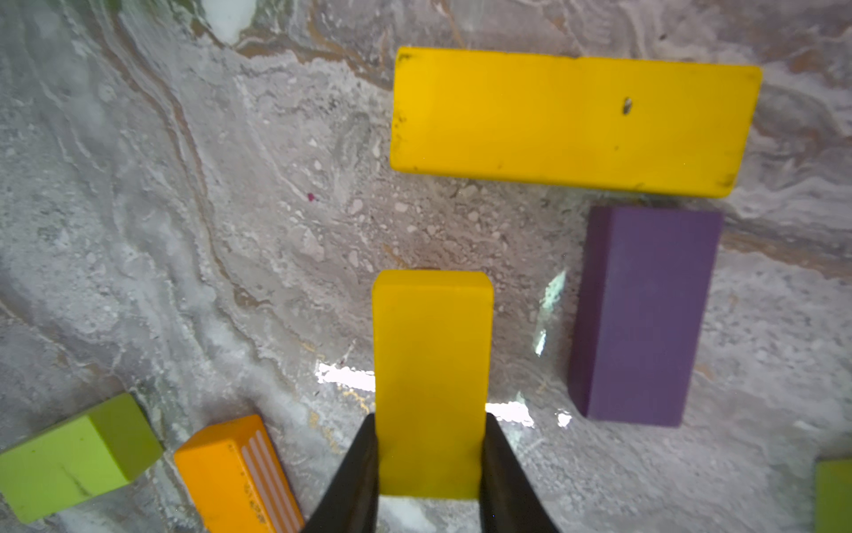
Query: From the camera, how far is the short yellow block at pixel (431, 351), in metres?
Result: 0.076 metres
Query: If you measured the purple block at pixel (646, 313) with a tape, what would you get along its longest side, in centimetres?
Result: 5.9 centimetres
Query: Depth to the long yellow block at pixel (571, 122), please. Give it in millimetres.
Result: 78 millimetres
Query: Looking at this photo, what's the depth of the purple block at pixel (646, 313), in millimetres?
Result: 84 millimetres
